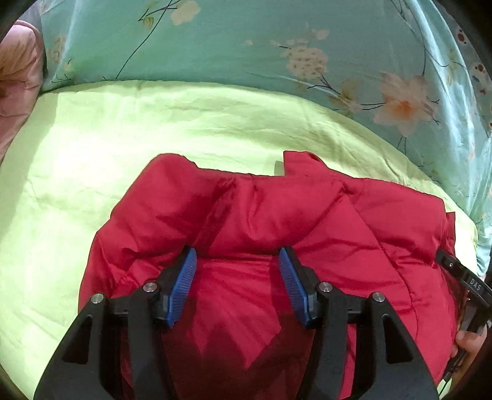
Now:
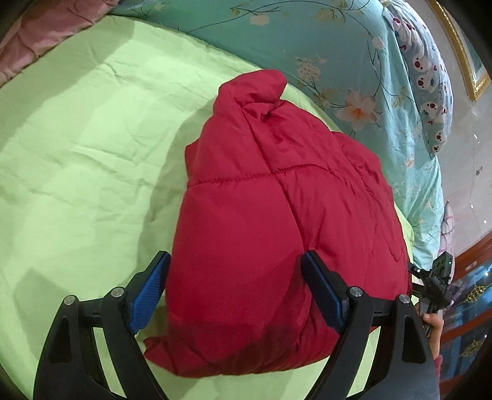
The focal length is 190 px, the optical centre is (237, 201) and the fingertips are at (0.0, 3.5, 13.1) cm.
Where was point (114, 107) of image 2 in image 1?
[37, 254]
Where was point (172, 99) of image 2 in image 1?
[88, 218]
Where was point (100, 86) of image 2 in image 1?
[27, 217]
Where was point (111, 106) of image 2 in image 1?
[35, 253]
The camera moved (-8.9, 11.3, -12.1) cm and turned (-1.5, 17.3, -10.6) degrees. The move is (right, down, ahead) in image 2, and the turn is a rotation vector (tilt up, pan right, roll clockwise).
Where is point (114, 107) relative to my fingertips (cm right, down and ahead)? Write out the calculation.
Match in image 1: (37, 254)
Lens distortion: too large to triangulate
Depth ≈ 15.7 cm
Right of the camera ≈ -13.4 cm
Down from the camera ≈ -10.2 cm
From the fingertips = (right, down, depth) - fingertips = (-13.4, -10.2, 15.7) - (0.0, 3.5, 13.1) = (-13.4, -13.7, 2.6) cm
Between the fingers? no
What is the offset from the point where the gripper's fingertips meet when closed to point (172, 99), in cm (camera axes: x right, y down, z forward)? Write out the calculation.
Match in image 1: (88, 218)
Lens distortion: too large to triangulate
Depth ≈ 20.4 cm
Right of the camera ≈ -8.1 cm
Down from the camera ≈ -12.7 cm
From the fingertips = (right, down, depth) - fingertips = (-8.1, -12.7, 20.4) - (0.0, 3.5, 13.1) = (-8.1, -16.2, 7.3) cm
Between the fingers? no
